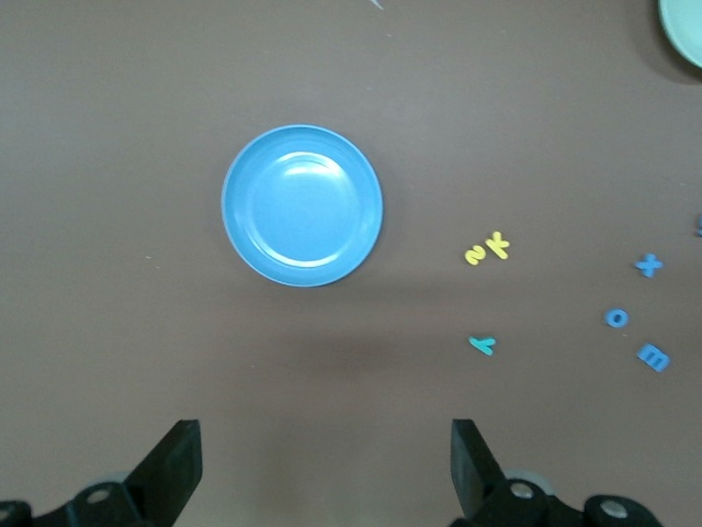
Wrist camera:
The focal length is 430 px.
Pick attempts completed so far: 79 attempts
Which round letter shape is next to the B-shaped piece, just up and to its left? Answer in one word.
O
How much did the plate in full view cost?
Can't tell from the photo
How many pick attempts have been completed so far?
79 attempts
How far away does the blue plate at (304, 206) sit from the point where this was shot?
54.0 centimeters.
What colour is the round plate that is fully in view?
Bright blue
